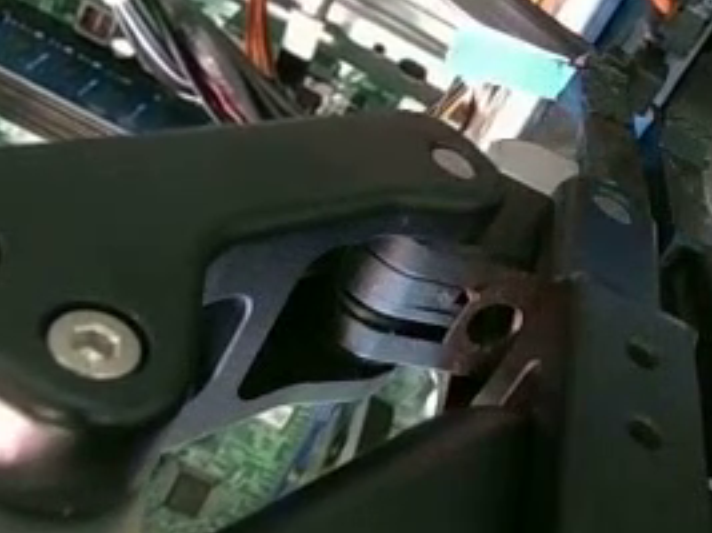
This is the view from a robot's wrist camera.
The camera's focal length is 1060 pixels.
Q1. From where the camera stands, is the surface at (126, 59) or the surface at (428, 438) closer?
A1. The surface at (428, 438)

Q2. Based on this photo, what's the distance between the surface at (126, 59) and the surface at (638, 467), in m?
A2. 0.270 m

Q3. Quick one: depth of the surface at (316, 91), in m?
A3. 0.322 m

Q4. What distance is the surface at (638, 467) from the camera at, in m?
A4. 0.076 m

Q5. Looking at this photo, what's the depth of the surface at (662, 515), in m?
A5. 0.073 m

